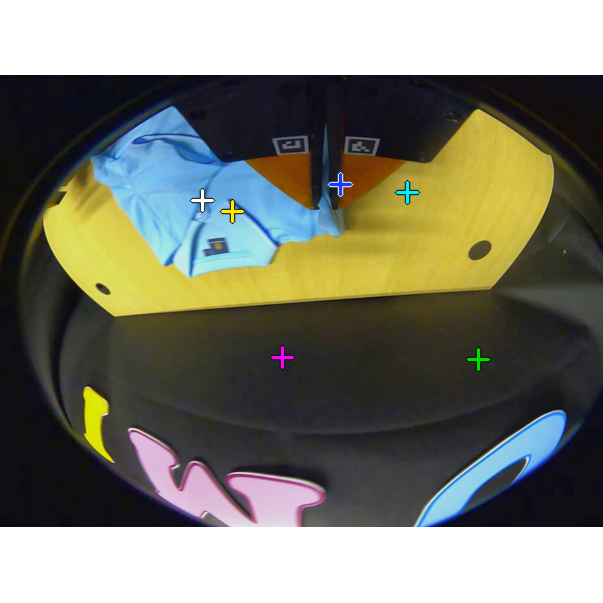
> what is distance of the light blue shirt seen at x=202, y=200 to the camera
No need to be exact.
approx. 20 cm
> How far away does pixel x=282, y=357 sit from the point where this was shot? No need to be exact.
approx. 26 cm
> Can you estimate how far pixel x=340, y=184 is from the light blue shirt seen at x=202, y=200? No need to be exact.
approx. 18 cm
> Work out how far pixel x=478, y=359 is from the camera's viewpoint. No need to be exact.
approx. 18 cm
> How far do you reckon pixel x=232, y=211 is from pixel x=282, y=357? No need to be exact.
approx. 22 cm
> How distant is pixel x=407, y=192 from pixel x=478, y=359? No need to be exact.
approx. 26 cm
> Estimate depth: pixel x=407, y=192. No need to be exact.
approx. 17 cm
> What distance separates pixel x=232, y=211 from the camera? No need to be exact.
approx. 21 cm
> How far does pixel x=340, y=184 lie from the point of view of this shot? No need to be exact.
approx. 10 cm
